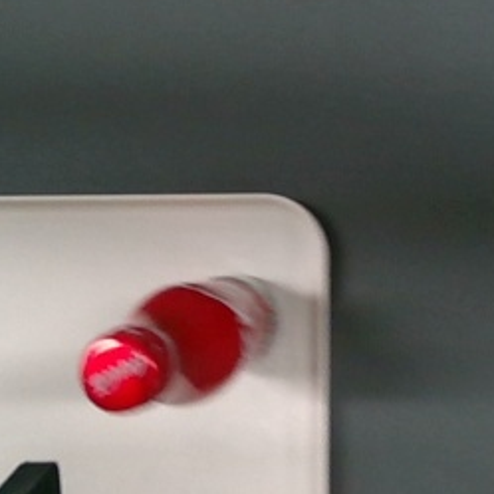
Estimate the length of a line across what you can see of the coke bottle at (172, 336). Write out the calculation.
Physical size: about 4.4 cm
Opposite edges: (146, 302), (214, 390)
Size in the image = sqrt((214 - 146)^2 + (390 - 302)^2) = 111 px
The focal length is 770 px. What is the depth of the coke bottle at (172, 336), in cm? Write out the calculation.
Depth = focal length * physical size / size in the image = 770 * 4.4 / 111 = 30.5 cm
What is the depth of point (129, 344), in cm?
25.6
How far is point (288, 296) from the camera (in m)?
0.432
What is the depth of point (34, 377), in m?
0.440
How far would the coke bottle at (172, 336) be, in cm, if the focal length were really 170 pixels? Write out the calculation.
Depth = focal length * physical size / size in the image = 170 * 4.4 / 111 = 6.7 cm
